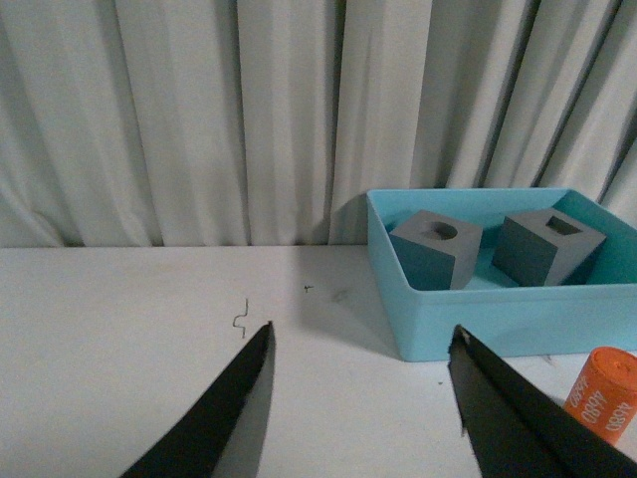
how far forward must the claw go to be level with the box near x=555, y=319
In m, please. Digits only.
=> 0.234
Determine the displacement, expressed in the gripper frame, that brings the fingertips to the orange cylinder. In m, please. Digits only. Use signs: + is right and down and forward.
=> (0.226, 0.202, 0.140)
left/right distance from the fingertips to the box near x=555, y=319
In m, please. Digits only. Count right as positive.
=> 0.235
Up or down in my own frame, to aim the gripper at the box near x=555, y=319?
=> down
